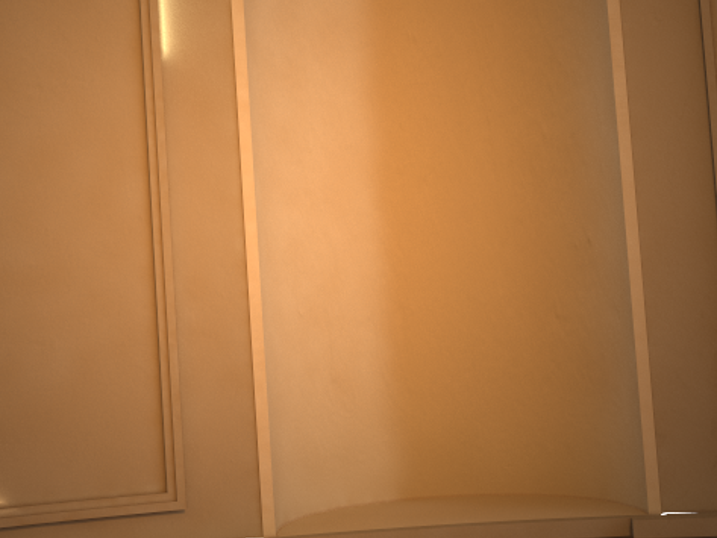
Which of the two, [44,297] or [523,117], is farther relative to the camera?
[523,117]

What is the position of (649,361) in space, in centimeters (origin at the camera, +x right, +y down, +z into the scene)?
(70, 22, 333)

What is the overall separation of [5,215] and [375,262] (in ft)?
3.59

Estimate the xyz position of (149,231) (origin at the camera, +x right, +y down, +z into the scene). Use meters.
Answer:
(-0.51, -0.09, 3.23)

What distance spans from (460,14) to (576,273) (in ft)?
2.65

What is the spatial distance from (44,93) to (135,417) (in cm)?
81

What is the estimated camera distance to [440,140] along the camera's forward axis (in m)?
3.80

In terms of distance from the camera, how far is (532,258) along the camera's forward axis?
3.71 m

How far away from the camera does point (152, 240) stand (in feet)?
10.6

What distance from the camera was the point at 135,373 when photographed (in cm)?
321

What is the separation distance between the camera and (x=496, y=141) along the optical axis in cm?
376

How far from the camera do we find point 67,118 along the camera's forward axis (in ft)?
10.4

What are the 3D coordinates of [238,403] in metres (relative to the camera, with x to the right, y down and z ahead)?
(-0.29, 0.33, 3.27)

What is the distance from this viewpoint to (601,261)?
3513 mm

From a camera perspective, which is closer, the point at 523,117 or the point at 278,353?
the point at 278,353

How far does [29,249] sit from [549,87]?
146cm

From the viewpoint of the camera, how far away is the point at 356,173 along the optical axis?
12.3 feet

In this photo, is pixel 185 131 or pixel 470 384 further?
pixel 470 384

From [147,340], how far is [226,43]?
0.76m

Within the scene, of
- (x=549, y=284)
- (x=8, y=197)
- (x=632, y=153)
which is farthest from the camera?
(x=549, y=284)

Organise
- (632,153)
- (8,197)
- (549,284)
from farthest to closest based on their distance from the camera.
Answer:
(549,284)
(632,153)
(8,197)

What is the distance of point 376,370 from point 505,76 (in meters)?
0.89

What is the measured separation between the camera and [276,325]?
349 centimetres
